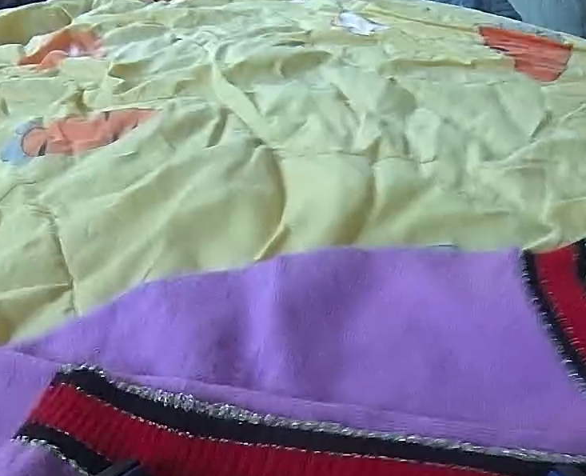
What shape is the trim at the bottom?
It is a long, slightly curved band.
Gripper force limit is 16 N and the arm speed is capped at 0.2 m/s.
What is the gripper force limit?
The gripper force limit is 16 N.
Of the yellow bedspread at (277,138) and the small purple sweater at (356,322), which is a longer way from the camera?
the yellow bedspread
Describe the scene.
A purple knit garment with red and black ribbed trim lies on a wrinkled yellow quilted cover. The cover has orange printed patches, and silvery thread edges the garment's trim.
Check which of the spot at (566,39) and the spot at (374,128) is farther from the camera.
the spot at (566,39)
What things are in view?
A purple knit garment and a yellow quilted cover with printed designs are in view.
